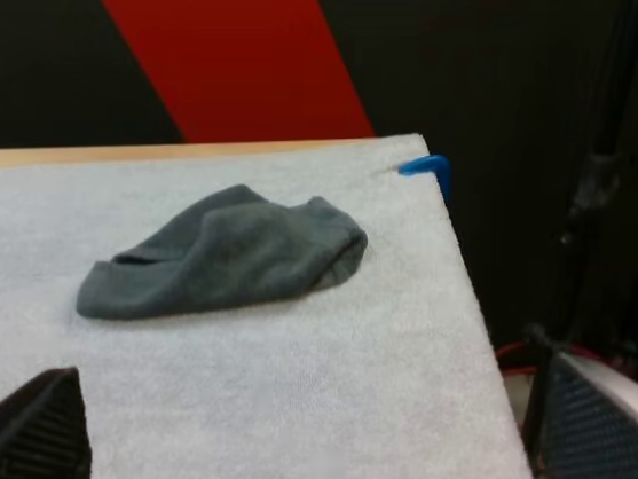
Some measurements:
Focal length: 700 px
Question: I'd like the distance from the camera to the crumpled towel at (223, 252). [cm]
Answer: The distance from the camera to the crumpled towel at (223, 252) is 57.6 cm.

